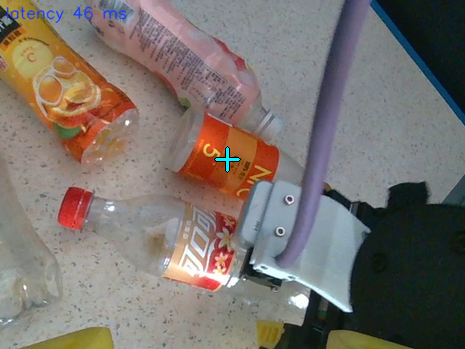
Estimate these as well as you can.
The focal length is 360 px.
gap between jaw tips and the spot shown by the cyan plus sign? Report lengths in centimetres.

~21.4cm

